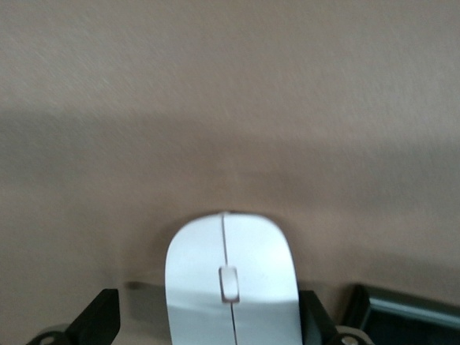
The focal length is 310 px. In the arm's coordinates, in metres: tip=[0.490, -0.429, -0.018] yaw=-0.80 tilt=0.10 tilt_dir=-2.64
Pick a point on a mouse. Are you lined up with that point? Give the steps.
Mouse: pixel (232, 300)
Spot straight below the gripper: (208, 308)
Error right in the picture ~ 0.013 m
Error up in the picture ~ 0.025 m
Picture right, in the arm's axes = (cos(yaw), sin(yaw)) = (cos(-0.80), sin(-0.80)) = (0.697, -0.717)
Picture up, in the arm's axes = (-sin(yaw), cos(yaw)) = (0.717, 0.697)
Move = error right * picture right + error up * picture up = 0.013 * (0.697, -0.717) + 0.025 * (0.717, 0.697) = (0.027, 0.008) m
Target = tip + move = (0.490, -0.429) + (0.027, 0.008) = (0.517, -0.421) m
Length of the move = sqrt(0.027**2 + 0.008**2) = 0.028 m
Lined up (within 0.02 m)? 0.028 >= 0.02, so no
